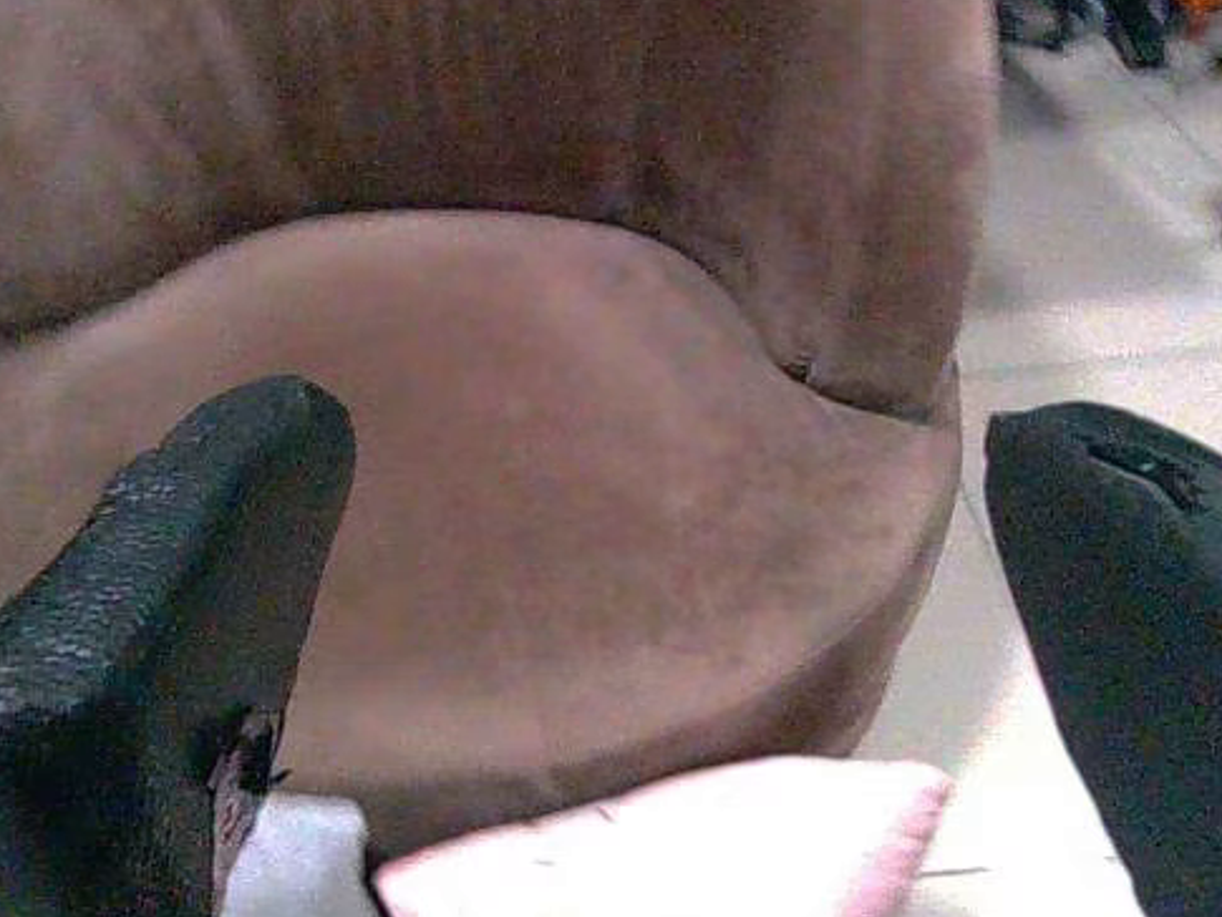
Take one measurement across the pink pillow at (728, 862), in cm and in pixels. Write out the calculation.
Physical size ≈ 25.3 cm
Opposite edges: (394, 862), (918, 862)
Apparent size = 918 - 394 = 524 px
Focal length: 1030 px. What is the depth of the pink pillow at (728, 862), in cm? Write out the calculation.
Depth = focal length · physical size / apparent size = 1030 · 25.3 / 524 = 49.7 cm
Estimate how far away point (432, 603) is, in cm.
57.0
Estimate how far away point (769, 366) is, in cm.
70.3
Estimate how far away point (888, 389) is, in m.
0.64
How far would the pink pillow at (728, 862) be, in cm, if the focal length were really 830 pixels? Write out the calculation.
Depth = focal length · physical size / apparent size = 830 · 25.3 / 524 = 40.1 cm
